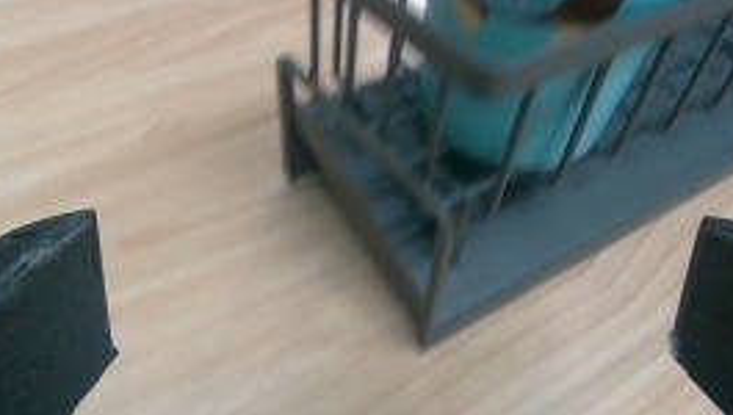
1. I want to know how far the teal cup seen at column 562, row 12 is from the camera.
Roughly 14.7 cm.
2. I want to know how far the surface at column 217, row 261 is from the camera.
Roughly 21.5 cm.
3. I want to know how far the surface at column 272, row 327 is from the camera.
Roughly 19.7 cm.
